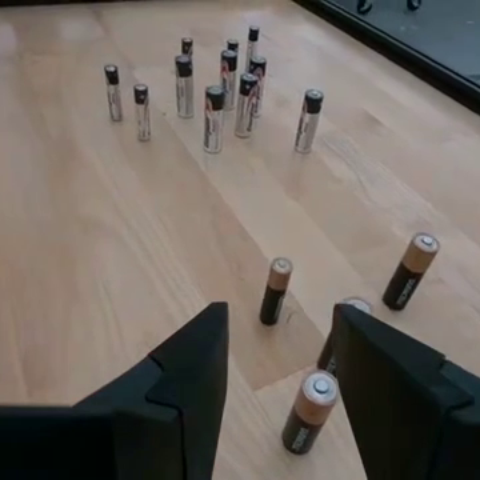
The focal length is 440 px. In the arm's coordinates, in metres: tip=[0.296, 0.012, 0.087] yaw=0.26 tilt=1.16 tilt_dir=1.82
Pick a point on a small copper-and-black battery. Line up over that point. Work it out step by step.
Small copper-and-black battery: pixel (315, 402)
Spot straight below the gripper: (261, 459)
Offset right in the picture ≈ 0.015 m
Offset up in the picture ≈ 0.003 m
Picture right, in the arm's axes = (cos(yaw), sin(yaw)) = (cos(0.26), sin(0.26)) = (0.966, 0.257)
Picture up, in the arm's axes = (-sin(yaw), cos(yaw)) = (-0.257, 0.966)
Move = offset right * picture right + offset up * picture up = 0.015 * (0.966, 0.257) + 0.003 * (-0.257, 0.966) = (0.014, 0.007) m
New position = tip + move = (0.296, 0.012) + (0.014, 0.007) = (0.310, 0.019) m
Length of the move = sqrt(0.014^2 + 0.007^2) = 0.016 m
Lined up before moving (within 0.02 m)? 0.016 < 0.02, so yes
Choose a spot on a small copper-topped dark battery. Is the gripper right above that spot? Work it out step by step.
Small copper-topped dark battery: pixel (422, 248)
Spot straight below the gripper: (261, 459)
Offset right in the picture ≈ 0.076 m
Offset up in the picture ≈ 0.082 m
Picture right, in the arm's axes = (cos(yaw), sin(yaw)) = (cos(0.26), sin(0.26)) = (0.966, 0.257)
Picture up, in the arm's axes = (-sin(yaw), cos(yaw)) = (-0.257, 0.966)
Move = offset right * picture right + offset up * picture up = 0.076 * (0.966, 0.257) + 0.082 * (-0.257, 0.966) = (0.052, 0.099) m
New position = tip + move = (0.296, 0.012) + (0.052, 0.099) = (0.348, 0.111) m
Length of the move = sqrt(0.052^2 + 0.099^2) = 0.112 m
Lined up (within 0.02 m)? 0.112 >= 0.02, so no
